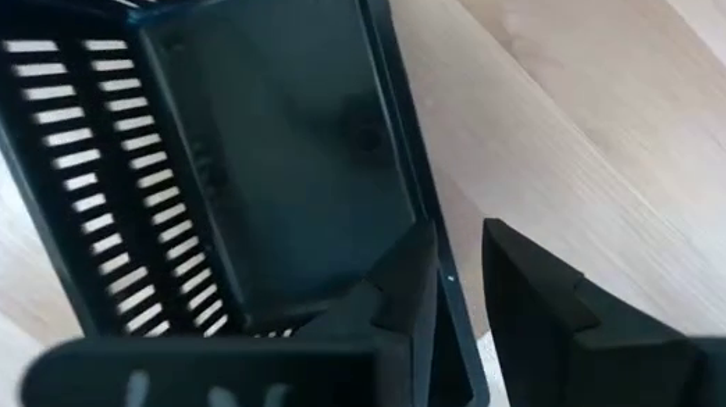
Input: Check whether the black basket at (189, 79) sits less than 270 mm away from the jaw tips. Write 1 for yes and 0 for no.
Output: 1
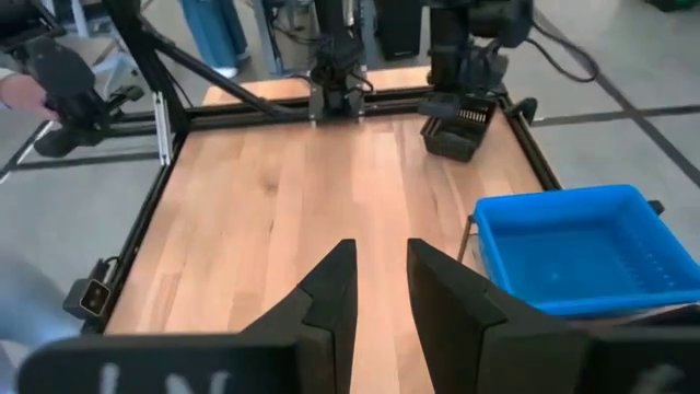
Input: Check whether the blue basket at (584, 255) sits less than 200 mm away from the jaw tips. Write 1 for yes and 0 for no.
Output: 0
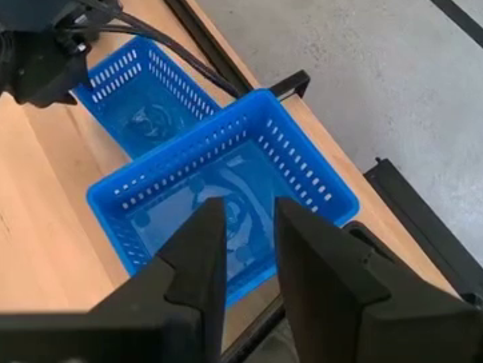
Input: Check whether the blue basket at (248, 160) sits less than 100 mm away from the jaw tips. Write 1 for yes and 0 for no.
Output: 0
